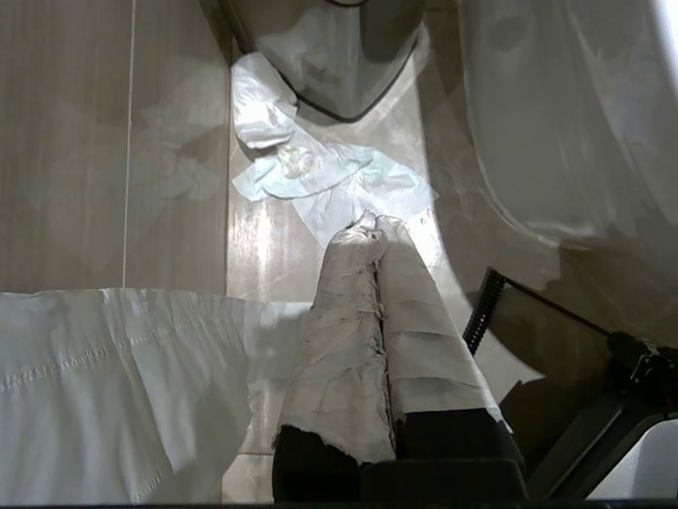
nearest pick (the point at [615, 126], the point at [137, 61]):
the point at [615, 126]
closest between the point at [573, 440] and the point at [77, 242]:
the point at [77, 242]
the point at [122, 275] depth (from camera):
36.2 cm
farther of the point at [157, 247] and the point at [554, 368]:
the point at [554, 368]
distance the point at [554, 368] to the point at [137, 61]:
59.4 cm
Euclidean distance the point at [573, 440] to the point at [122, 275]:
42.4 cm
